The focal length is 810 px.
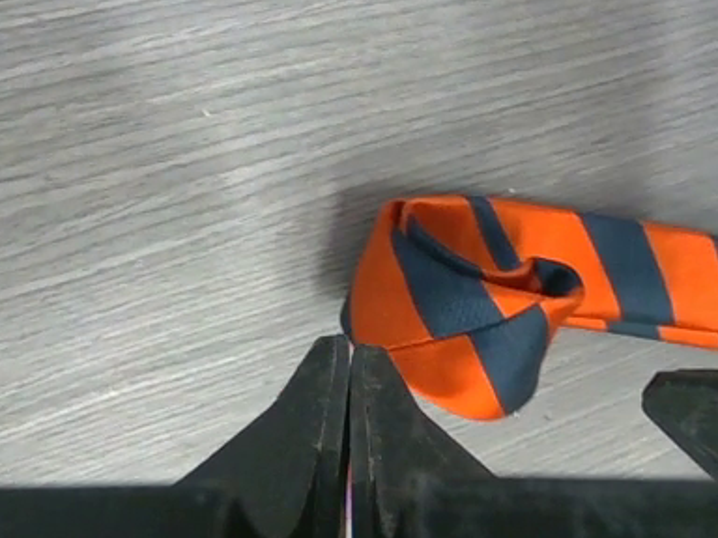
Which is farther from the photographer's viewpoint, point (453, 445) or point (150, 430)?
point (150, 430)

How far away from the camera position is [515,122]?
240 millimetres

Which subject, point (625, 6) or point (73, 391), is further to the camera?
point (625, 6)

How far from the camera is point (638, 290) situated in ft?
0.868

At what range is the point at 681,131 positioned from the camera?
26.7 centimetres

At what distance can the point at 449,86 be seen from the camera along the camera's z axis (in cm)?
22.8

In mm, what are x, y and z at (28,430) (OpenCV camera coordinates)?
(-87, 42, 212)

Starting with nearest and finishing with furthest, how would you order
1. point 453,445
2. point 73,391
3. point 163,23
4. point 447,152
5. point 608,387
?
point 453,445, point 163,23, point 73,391, point 447,152, point 608,387

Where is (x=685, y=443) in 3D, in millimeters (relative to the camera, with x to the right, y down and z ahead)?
(87, 47, 215)

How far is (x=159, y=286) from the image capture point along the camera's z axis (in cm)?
21.4

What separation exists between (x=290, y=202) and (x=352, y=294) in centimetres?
3.0

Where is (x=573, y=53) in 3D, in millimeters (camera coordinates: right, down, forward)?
(64, -65, 240)

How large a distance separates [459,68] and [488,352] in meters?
0.084

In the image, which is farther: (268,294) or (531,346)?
(268,294)

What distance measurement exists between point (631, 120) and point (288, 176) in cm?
11.5

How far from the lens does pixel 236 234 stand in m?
0.218

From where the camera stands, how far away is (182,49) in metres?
0.196

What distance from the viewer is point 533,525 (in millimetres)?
33

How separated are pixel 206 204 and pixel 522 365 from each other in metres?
0.090

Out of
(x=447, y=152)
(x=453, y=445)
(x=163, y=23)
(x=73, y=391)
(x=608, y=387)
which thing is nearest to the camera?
(x=453, y=445)

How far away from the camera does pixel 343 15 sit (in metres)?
0.210

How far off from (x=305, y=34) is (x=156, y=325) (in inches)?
3.40
